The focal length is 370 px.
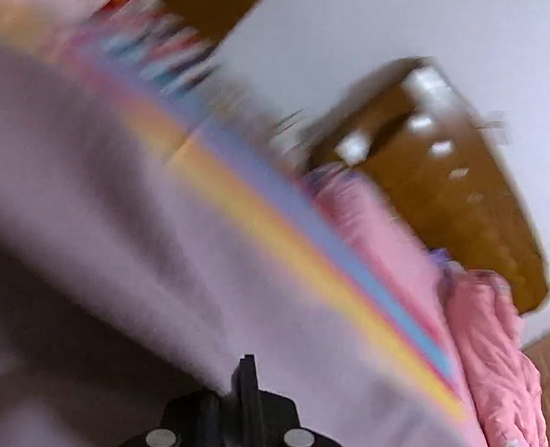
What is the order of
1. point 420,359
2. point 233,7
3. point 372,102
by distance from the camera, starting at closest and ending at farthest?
point 420,359 < point 233,7 < point 372,102

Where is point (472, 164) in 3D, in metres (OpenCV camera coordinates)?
(0.915, -0.297, 1.533)

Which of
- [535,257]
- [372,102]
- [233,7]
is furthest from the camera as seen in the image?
[535,257]

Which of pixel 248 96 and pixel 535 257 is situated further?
pixel 535 257

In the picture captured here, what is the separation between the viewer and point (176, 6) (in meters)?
1.250

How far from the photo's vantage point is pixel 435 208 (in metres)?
1.588

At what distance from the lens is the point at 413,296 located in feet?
3.483

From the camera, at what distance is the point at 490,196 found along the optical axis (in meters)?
1.618

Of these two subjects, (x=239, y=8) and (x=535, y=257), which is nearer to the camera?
(x=239, y=8)

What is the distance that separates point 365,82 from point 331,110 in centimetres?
19.6

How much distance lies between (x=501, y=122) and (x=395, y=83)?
596mm

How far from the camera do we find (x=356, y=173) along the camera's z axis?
1.434 meters

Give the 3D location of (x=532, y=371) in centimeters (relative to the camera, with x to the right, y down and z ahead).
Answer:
(112.5, 56.3, 121.1)

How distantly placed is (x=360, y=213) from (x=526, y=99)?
1.180 meters

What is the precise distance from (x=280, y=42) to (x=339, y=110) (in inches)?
15.07

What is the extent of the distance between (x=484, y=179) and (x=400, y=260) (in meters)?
0.791

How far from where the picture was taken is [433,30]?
1.320 m

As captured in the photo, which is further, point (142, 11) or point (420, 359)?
point (142, 11)

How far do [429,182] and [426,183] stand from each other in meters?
0.016

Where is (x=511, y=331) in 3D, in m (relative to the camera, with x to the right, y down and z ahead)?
(0.915, 0.364, 1.159)

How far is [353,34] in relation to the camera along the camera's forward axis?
135.5 cm

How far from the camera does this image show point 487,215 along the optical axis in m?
1.648

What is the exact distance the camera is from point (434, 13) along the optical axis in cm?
127.5
